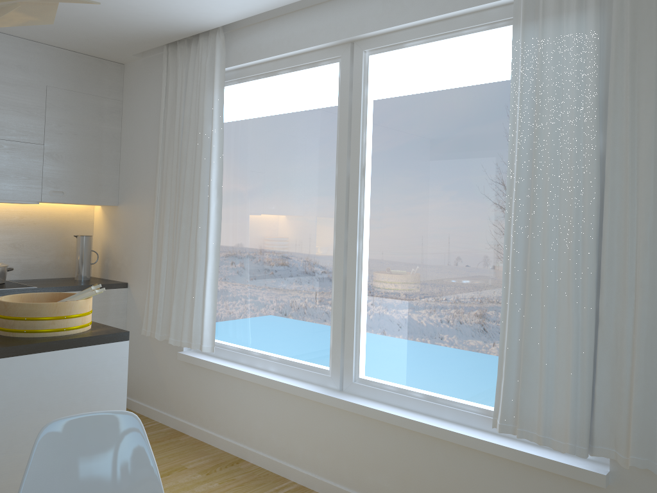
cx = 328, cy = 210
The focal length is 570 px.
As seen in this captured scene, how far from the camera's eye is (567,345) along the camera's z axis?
84.7 inches

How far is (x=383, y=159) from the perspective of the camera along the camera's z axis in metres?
3.01

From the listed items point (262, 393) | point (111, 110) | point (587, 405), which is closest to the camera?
point (587, 405)

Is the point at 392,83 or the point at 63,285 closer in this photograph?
the point at 392,83

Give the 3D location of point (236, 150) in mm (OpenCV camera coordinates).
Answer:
(-616, -402, 3796)

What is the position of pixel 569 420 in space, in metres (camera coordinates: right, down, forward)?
(0.89, 0.78, 2.11)

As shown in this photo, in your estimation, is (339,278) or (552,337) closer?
(552,337)

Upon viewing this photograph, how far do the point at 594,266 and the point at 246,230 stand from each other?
2.19 meters

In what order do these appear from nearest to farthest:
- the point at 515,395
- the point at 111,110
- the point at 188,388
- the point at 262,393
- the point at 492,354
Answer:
the point at 515,395, the point at 492,354, the point at 262,393, the point at 188,388, the point at 111,110

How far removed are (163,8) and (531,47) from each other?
2.16 meters

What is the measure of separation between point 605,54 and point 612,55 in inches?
2.3

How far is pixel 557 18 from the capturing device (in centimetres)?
228

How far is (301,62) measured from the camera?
3.39 m

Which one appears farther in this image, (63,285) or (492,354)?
(63,285)

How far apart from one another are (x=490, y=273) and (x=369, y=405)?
0.91 meters

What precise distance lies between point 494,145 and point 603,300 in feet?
2.79

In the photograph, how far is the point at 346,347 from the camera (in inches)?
121

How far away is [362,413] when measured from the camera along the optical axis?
285cm

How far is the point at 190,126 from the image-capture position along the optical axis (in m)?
3.84

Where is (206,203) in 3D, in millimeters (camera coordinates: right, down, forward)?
(-802, -49, 3747)

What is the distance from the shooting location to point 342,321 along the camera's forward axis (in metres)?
3.11

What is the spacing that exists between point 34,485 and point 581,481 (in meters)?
1.93

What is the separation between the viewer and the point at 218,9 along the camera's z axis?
337 centimetres
